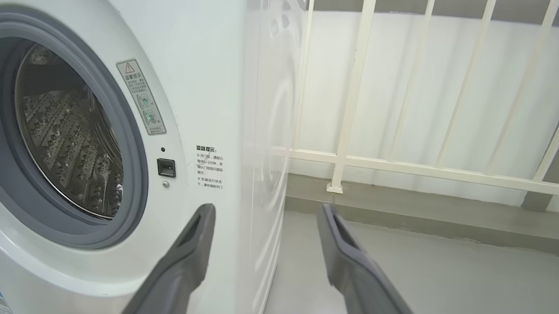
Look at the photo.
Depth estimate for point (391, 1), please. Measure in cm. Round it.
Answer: 95
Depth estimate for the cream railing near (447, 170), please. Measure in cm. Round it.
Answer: 105
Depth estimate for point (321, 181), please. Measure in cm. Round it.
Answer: 121
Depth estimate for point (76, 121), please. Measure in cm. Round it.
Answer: 57
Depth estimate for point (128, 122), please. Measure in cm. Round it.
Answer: 28
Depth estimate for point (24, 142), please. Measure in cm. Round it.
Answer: 41
